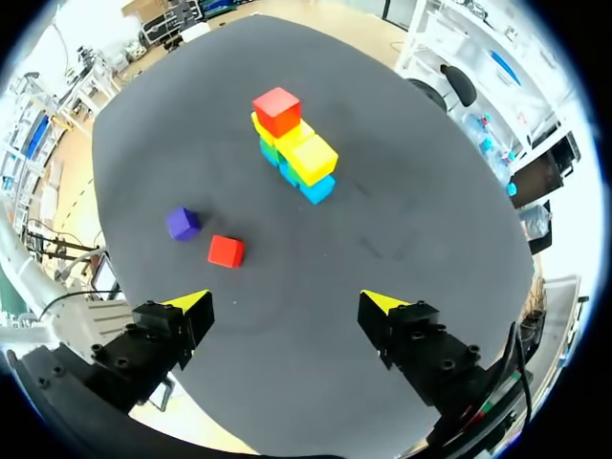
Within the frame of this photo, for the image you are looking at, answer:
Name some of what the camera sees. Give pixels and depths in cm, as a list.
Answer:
- loose red cube (227, 251): 20.8 cm
- purple cube (183, 223): 21.6 cm

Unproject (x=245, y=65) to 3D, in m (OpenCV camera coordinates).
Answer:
(-0.099, -0.331, 0.322)

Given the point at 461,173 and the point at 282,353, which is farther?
the point at 461,173

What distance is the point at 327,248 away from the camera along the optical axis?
0.235m

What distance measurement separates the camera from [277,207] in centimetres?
24.8

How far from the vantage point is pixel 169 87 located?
32.3 cm

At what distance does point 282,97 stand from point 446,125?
13.59 inches

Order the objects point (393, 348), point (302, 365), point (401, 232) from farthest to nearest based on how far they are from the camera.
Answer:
point (401, 232) > point (302, 365) > point (393, 348)

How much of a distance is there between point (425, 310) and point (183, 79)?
0.544 m

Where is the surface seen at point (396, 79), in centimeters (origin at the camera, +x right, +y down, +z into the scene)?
(21.8, -30.0, 30.3)

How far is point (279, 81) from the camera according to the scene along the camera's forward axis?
303 millimetres

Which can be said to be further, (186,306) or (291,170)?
(291,170)

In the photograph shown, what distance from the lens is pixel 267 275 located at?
23.0 centimetres

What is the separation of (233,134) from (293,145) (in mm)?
156

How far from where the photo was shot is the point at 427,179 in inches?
9.90

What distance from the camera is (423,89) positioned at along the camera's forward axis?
2.543 ft

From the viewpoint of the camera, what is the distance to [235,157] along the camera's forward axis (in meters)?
0.267

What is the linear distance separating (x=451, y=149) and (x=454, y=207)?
11.8cm
